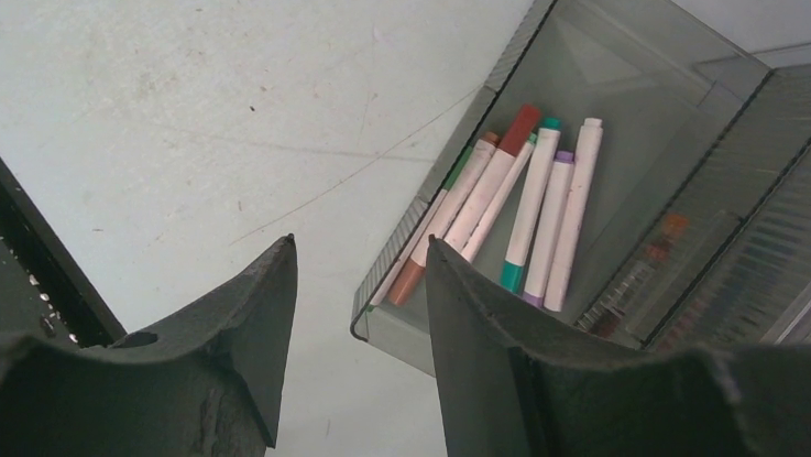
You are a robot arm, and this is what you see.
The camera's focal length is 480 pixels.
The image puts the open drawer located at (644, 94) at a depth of 298 millimetres.
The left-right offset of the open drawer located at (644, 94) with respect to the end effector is 178 millimetres to the right.
